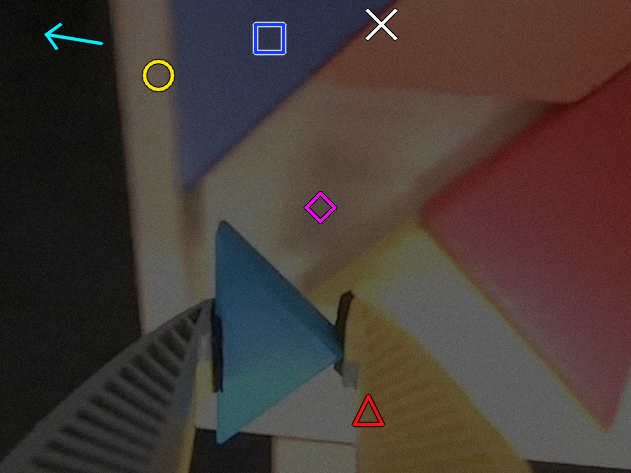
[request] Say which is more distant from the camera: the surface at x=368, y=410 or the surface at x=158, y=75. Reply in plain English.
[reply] Farther: the surface at x=158, y=75
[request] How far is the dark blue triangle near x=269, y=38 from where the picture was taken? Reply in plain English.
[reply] Roughly 117 millimetres from the viewpoint.
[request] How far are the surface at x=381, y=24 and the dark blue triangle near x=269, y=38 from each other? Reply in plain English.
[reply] Estimated: 22 millimetres.
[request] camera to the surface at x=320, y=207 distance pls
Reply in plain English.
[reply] It's 131 millimetres away.
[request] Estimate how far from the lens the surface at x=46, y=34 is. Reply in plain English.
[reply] The surface at x=46, y=34 sits about 122 millimetres away.
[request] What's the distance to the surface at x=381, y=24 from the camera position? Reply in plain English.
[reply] Somewhere near 112 millimetres.
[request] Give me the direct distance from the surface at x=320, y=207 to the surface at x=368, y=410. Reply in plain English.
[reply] It comes to 49 millimetres.
